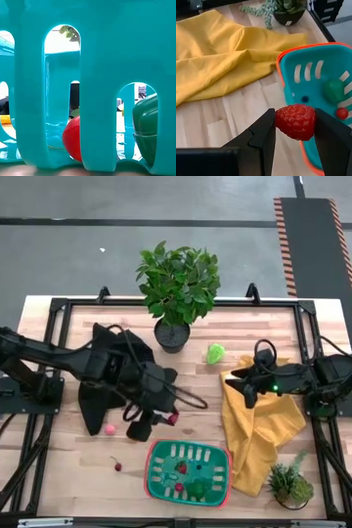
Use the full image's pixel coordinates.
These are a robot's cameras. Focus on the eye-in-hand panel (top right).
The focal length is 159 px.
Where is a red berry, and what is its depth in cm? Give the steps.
Position in the image: (295, 121)
Opposite edges: (293, 138), (297, 104)
Size in pixels = √((297 − 293)² + (138 − 104)²) = 34 px
Actual size ≈ 2.1 cm
Depth = focal length × actual size ÷ size in pixels = 159 × 2.1 ÷ 34 = 9.8 cm
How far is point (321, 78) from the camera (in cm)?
39.5
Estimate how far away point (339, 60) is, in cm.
34.7
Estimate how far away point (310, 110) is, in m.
0.100
